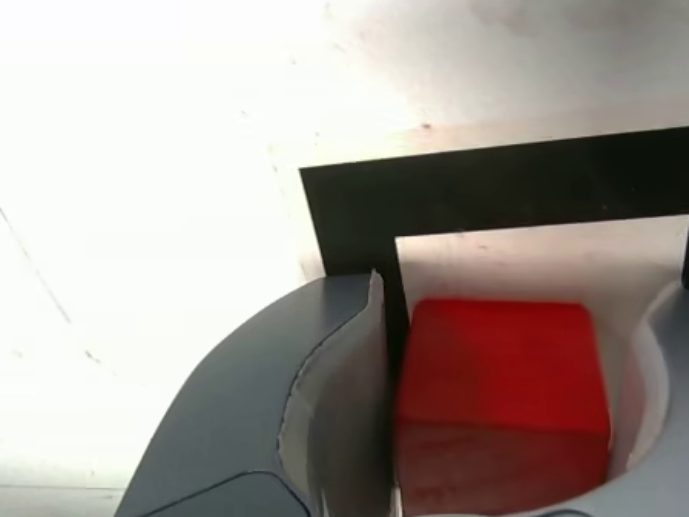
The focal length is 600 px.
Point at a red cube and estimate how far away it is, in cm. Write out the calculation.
Location: (501, 411)
Edges: (396, 407), (606, 407)
Span in the image = 606 - 396 = 210 px
Real span ≈ 4.0 cm
Depth = focal length · real span / span in the image = 600 · 4.0 / 210 = 11.4 cm
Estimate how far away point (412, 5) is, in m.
0.10
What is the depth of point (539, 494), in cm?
11.9
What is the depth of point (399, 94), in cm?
11.5
